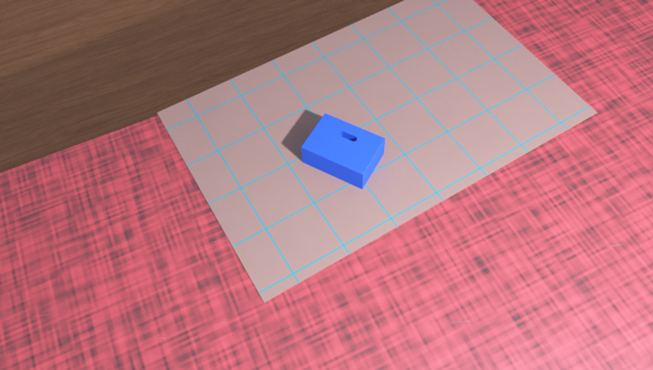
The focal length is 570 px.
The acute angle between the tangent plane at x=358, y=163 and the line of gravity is 90°.
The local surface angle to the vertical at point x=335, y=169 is 0°.
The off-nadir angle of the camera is 31°.
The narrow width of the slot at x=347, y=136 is 7 millimeters.
